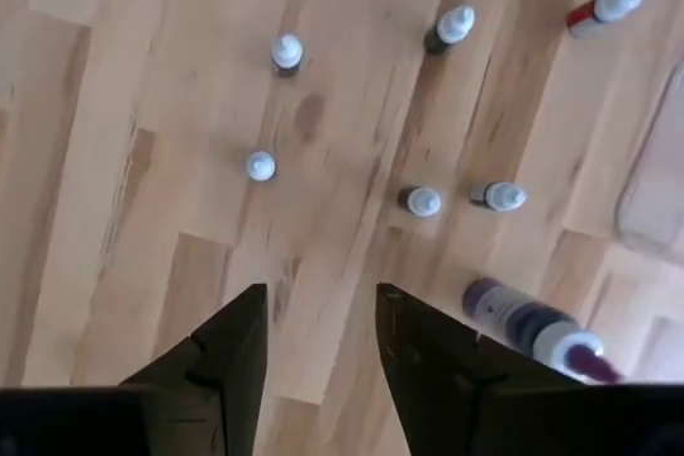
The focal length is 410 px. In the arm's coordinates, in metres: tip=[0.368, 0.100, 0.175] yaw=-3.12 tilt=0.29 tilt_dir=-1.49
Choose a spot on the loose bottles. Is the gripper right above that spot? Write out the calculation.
Loose bottles: pixel (260, 165)
Where the gripper would land: (302, 238)
Error right in the image ≈ -0.026 m
Error up in the image ≈ 0.047 m
Image right, in the arm's axes = (cos(yaw), sin(yaw)) = (cos(-3.12), sin(-3.12)) = (-1.000, -0.022)
Image up, in the arm's axes = (-sin(yaw), cos(yaw)) = (0.022, -1.000)
Move = error right × image right + error up × image up = -0.026 × (-1.000, -0.022) + 0.047 × (0.022, -1.000) = (0.027, -0.046) m
New position = tip + move = (0.368, 0.100) + (0.027, -0.046) = (0.395, 0.054) m
Distance to move = √(0.027² + (-0.046)²) = 0.053 m
Lined up (within 0.02 m)? 0.053 ≥ 0.02, so no
